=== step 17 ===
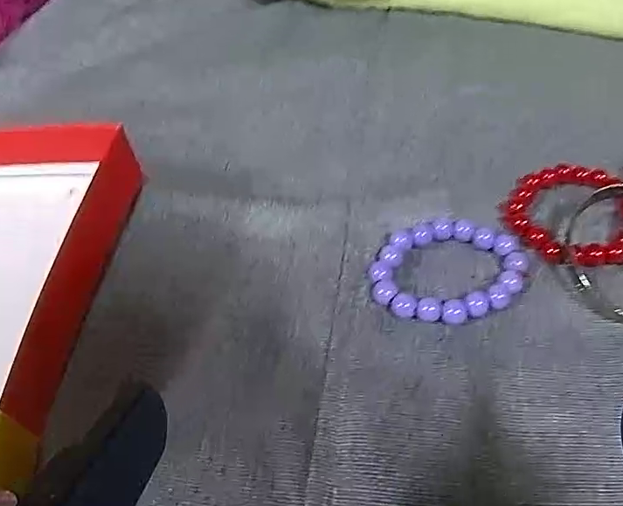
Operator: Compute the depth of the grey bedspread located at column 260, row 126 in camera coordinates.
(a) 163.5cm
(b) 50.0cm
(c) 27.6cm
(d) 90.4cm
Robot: c
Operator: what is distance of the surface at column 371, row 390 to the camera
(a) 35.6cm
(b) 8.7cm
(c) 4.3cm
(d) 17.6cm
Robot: d
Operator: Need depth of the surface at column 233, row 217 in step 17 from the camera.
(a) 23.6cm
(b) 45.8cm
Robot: a
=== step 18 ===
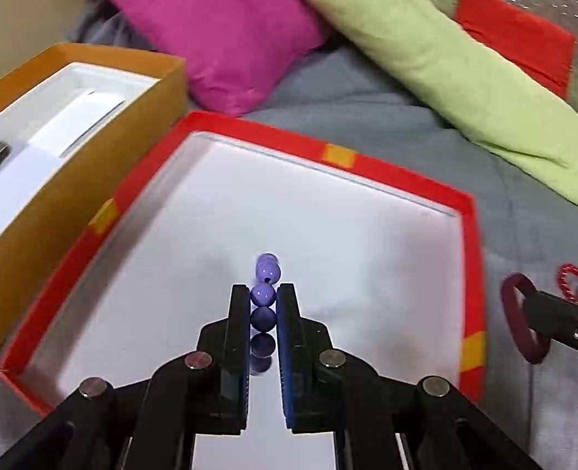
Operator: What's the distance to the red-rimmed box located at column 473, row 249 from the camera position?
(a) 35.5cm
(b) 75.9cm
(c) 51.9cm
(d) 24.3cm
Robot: d
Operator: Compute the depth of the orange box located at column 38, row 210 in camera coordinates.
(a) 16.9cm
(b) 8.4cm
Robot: a
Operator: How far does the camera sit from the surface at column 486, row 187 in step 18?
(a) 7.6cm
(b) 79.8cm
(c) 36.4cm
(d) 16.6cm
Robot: c
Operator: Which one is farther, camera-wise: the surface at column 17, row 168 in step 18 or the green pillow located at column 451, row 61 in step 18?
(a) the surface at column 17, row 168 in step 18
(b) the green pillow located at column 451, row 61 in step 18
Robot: b
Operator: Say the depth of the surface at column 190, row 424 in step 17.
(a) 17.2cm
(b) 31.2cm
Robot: a
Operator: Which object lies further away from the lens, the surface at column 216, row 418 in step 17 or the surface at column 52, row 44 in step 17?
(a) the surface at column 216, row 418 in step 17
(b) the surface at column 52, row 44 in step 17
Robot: b
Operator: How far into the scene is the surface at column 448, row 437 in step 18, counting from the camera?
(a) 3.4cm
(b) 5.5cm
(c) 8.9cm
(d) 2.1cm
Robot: b
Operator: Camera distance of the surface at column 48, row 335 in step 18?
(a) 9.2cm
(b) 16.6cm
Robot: b
